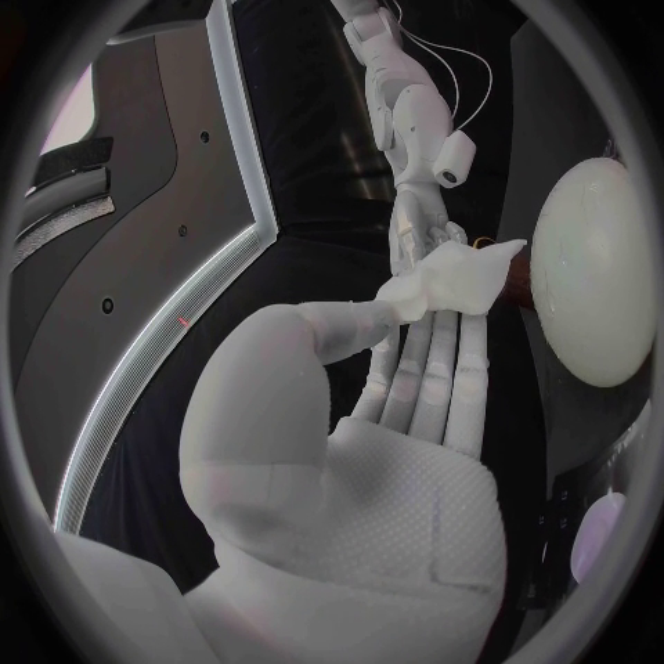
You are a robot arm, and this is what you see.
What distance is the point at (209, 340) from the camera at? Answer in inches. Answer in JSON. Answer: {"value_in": 40.2}
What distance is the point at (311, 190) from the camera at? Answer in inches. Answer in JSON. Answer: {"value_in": 48.9}
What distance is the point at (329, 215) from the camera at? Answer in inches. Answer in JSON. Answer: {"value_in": 51.0}
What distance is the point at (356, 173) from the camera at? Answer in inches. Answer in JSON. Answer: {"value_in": 40.5}
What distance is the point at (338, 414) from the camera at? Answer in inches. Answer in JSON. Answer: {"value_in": 25.2}
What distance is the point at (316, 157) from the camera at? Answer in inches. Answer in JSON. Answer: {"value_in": 42.2}
